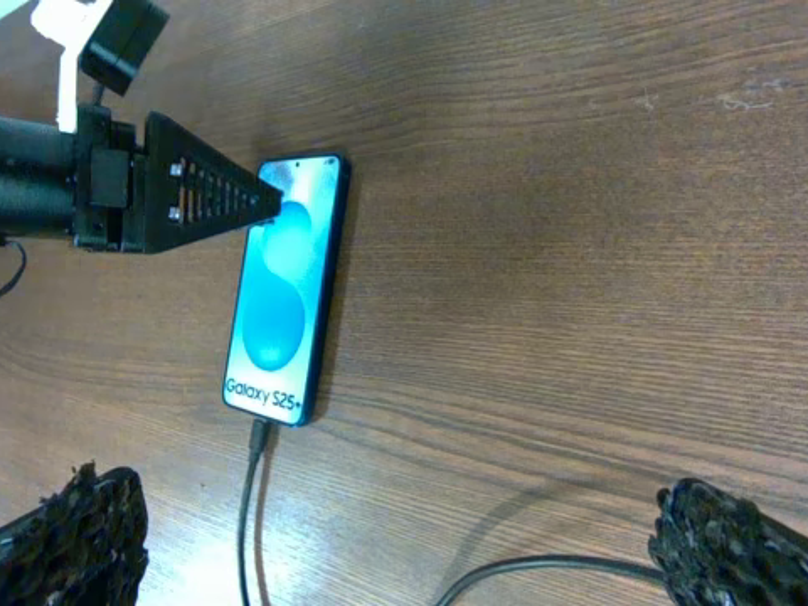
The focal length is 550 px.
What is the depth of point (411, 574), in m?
0.27
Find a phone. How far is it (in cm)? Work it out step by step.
Pixel: (290, 251)
Edges: (265, 416), (306, 156)
Size in the image = √((306 − 265)² + (416 − 156)²) = 263 px
Physical size ≈ 15.7 cm
Distance = focal length × physical size / size in the image = 550 × 15.7 / 263 = 32.8 cm
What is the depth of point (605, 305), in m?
0.23
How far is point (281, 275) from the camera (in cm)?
32.9
